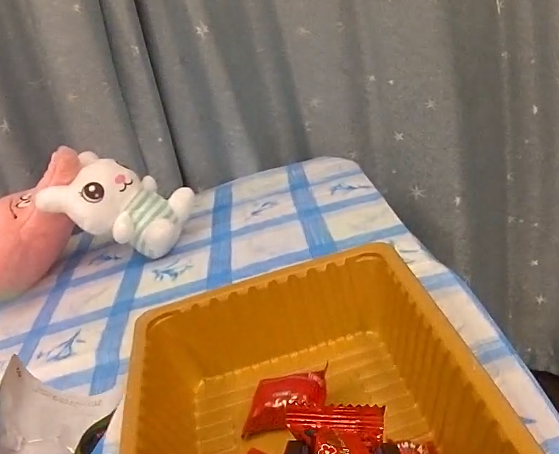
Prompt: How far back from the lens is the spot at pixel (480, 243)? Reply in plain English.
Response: Close to 102.6 centimetres.

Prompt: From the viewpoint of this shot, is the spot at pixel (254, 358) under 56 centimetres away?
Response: yes

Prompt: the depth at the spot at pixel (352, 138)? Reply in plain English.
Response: 91.6 centimetres, roughly.

